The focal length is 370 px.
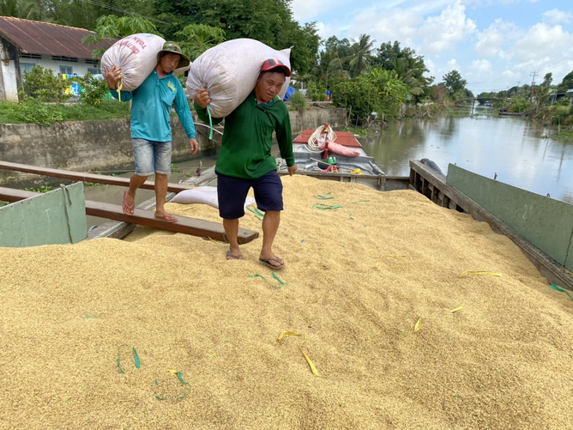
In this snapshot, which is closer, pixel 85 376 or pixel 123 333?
pixel 85 376

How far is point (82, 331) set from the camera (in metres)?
1.69

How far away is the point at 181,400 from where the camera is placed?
146cm

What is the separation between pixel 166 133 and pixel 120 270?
1352mm

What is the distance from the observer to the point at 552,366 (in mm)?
1727

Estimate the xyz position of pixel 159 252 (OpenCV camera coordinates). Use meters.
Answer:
(-0.92, 0.27, 2.65)

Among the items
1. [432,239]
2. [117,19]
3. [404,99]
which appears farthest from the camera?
[404,99]

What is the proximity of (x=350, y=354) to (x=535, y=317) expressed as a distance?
1.13 m

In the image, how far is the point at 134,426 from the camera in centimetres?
132

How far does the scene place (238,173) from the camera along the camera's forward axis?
2.55 metres

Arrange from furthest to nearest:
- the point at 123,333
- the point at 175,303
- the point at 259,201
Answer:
the point at 259,201
the point at 175,303
the point at 123,333

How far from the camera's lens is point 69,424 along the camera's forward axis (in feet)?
4.20

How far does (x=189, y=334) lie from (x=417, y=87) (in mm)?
48484

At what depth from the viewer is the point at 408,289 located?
2.49m

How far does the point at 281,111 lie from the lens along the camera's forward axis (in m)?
2.63

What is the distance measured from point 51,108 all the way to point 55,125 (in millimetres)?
596

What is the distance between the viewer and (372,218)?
4358 mm

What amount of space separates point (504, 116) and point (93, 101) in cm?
7510

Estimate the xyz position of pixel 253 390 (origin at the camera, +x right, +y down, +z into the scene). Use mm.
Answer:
(-141, 746, 1560)

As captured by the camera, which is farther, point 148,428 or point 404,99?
point 404,99

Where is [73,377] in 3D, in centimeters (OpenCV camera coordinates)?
(-85, 64, 146)

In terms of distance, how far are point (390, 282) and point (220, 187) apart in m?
1.39

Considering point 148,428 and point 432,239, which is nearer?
point 148,428
